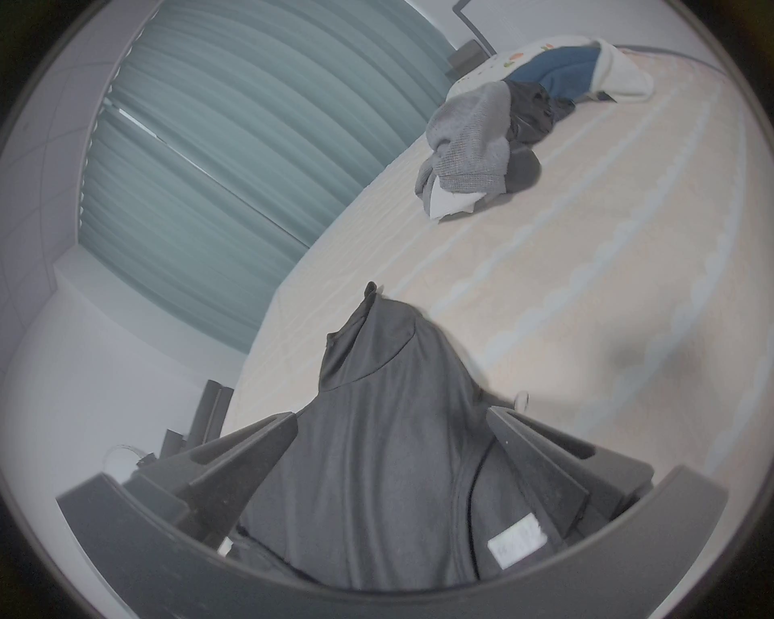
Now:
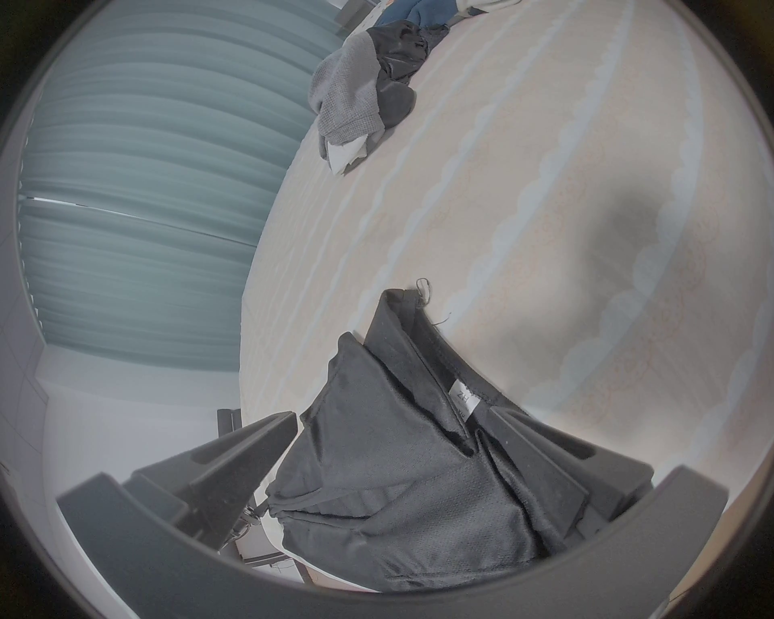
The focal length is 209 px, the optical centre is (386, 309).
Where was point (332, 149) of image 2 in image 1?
[439, 193]
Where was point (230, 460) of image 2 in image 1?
on the gripper
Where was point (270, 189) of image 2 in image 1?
[340, 199]
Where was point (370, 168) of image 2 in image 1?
[477, 230]
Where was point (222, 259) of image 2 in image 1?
[272, 246]
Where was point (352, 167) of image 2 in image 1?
[451, 218]
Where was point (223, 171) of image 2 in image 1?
[304, 166]
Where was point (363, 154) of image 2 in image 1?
[470, 209]
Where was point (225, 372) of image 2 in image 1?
[231, 348]
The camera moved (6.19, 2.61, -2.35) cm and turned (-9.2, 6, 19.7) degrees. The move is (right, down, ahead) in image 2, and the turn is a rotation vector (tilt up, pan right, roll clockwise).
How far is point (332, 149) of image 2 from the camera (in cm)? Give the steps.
In image 1: (439, 193)
Lens distortion: too large to triangulate
Depth by eye ≈ 26.1 cm
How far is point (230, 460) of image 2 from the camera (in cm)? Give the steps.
In image 1: it moves with the camera, so can't triangulate
Depth by eye ≈ 4.5 cm
